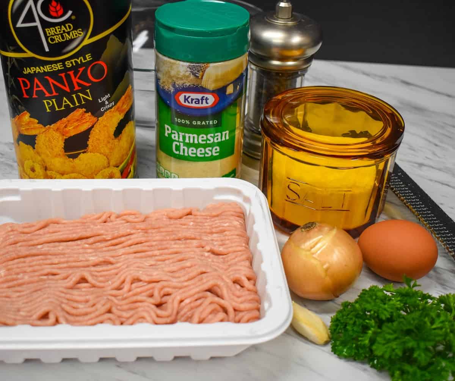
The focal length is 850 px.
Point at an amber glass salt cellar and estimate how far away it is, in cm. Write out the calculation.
Position in the image: (327, 157)
Edges: (289, 232), (355, 90)
Size in pixels = sqrt((355 - 289)^2 + (232 - 90)^2) = 157 px
True size ≈ 11.9 cm
Depth = focal length * true size / size in pixels = 850 * 11.9 / 157 = 64.4 cm
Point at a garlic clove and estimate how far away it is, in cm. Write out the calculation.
Position in the image: (309, 325)
Edges: (292, 304), (327, 342)
Size in pixels = sqrt((327 - 292)^2 + (342 - 304)^2) = 52 px
True size ≈ 3.5 cm
Depth = focal length * true size / size in pixels = 850 * 3.5 / 52 = 57.2 cm
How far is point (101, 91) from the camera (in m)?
0.619
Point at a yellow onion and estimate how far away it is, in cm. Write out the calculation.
Position in the image: (321, 261)
Edges: (281, 253), (361, 269)
Size in pixels = sqrt((361 - 281)^2 + (269 - 253)^2) = 82 px
True size ≈ 5.6 cm
Depth = focal length * true size / size in pixels = 850 * 5.6 / 82 = 58.0 cm
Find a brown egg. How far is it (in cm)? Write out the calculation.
Position in the image: (398, 250)
Edges: (358, 242), (437, 257)
Size in pixels = sqrt((437 - 358)^2 + (257 - 242)^2) = 80 px
True size ≈ 5.7 cm
Depth = focal length * true size / size in pixels = 850 * 5.7 / 80 = 60.6 cm
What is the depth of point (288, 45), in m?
0.677
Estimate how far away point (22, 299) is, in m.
0.552
